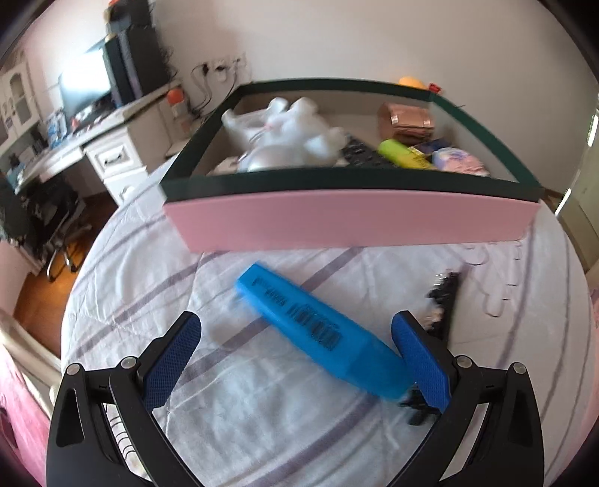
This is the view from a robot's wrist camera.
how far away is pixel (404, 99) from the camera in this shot around 252 mm
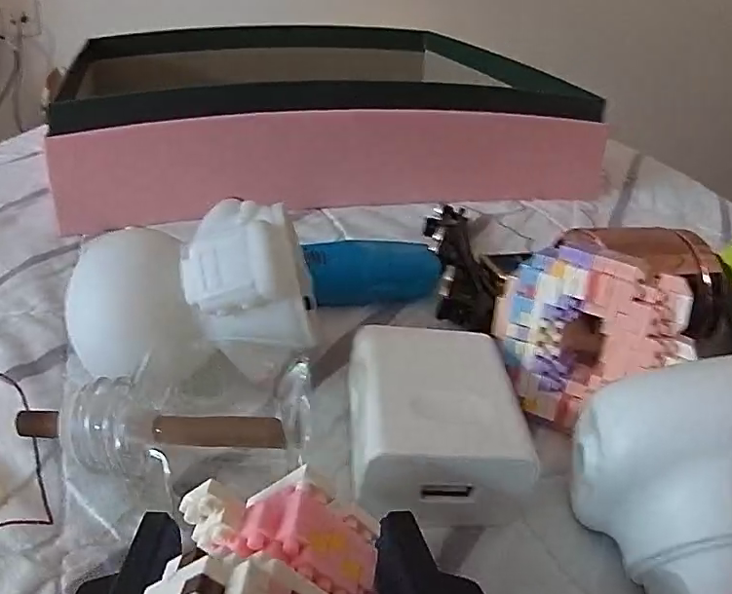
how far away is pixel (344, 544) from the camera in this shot around 93 mm
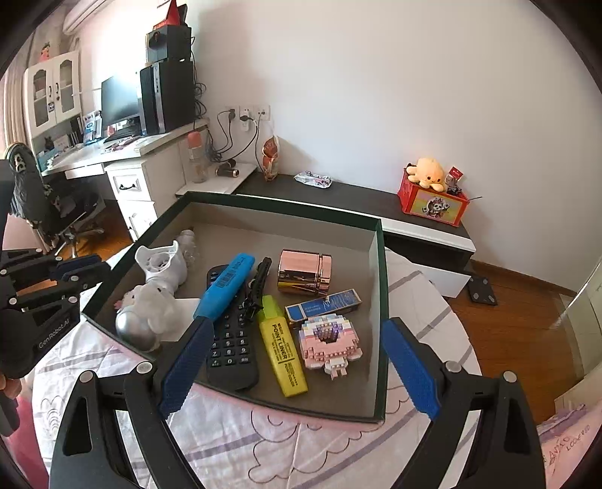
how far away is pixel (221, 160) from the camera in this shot around 1219 mm
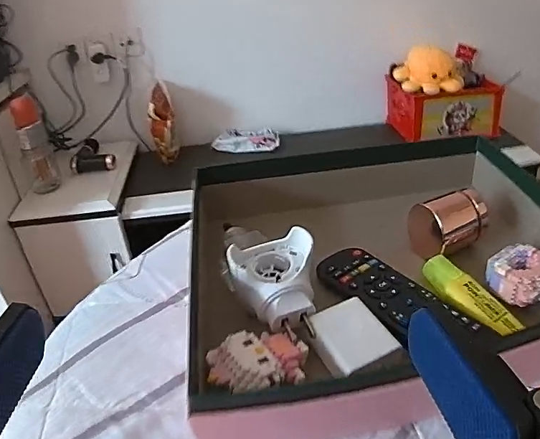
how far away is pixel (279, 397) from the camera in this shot around 191 mm
